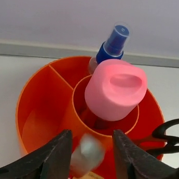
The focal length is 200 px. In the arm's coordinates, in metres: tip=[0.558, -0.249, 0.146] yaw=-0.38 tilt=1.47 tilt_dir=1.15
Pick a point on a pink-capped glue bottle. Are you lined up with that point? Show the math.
Pink-capped glue bottle: at (115, 90)
Where the gripper would land if it went straight down: (87, 139)
Gap right in the image ≈ 0.007 m
Gap up in the image ≈ 0.019 m
Image right, in the arm's axes = (cos(yaw), sin(yaw)) = (cos(-0.38), sin(-0.38)) = (0.929, -0.371)
Image up, in the arm's axes = (-sin(yaw), cos(yaw)) = (0.371, 0.929)
Move = gap right * image right + gap up * image up = 0.007 * (0.929, -0.371) + 0.019 * (0.371, 0.929) = (0.014, 0.015) m
Target = tip + move = (0.558, -0.249) + (0.014, 0.015) = (0.572, -0.234) m
Length of the move = sqrt(0.014^2 + 0.015^2) = 0.021 m
Lined up (within 0.02 m)? 0.021 >= 0.02, so no
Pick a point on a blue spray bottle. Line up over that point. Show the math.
Blue spray bottle: at (112, 43)
Where the gripper would land if it went straight down: (87, 139)
Gap right in the image ≈ 0.010 m
Gap up in the image ≈ 0.073 m
Image right, in the arm's axes = (cos(yaw), sin(yaw)) = (cos(-0.38), sin(-0.38)) = (0.929, -0.371)
Image up, in the arm's axes = (-sin(yaw), cos(yaw)) = (0.371, 0.929)
Move = gap right * image right + gap up * image up = 0.010 * (0.929, -0.371) + 0.073 * (0.371, 0.929) = (0.036, 0.064) m
Target = tip + move = (0.558, -0.249) + (0.036, 0.064) = (0.594, -0.185) m
Length of the move = sqrt(0.036^2 + 0.064^2) = 0.073 m
Already lined up (within 0.02 m)? 0.073 >= 0.02, so no
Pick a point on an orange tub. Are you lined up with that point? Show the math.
Orange tub: at (36, 108)
Where the gripper would land if it went straight down: (87, 139)
Gap right in the image ≈ -0.044 m
Gap up in the image ≈ 0.059 m
Image right, in the arm's axes = (cos(yaw), sin(yaw)) = (cos(-0.38), sin(-0.38)) = (0.929, -0.371)
Image up, in the arm's axes = (-sin(yaw), cos(yaw)) = (0.371, 0.929)
Move = gap right * image right + gap up * image up = -0.044 * (0.929, -0.371) + 0.059 * (0.371, 0.929) = (-0.019, 0.071) m
Target = tip + move = (0.558, -0.249) + (-0.019, 0.071) = (0.539, -0.178) m
Length of the move = sqrt((-0.019)^2 + 0.071^2) = 0.073 m
Lined up (within 0.02 m)? 0.073 >= 0.02, so no
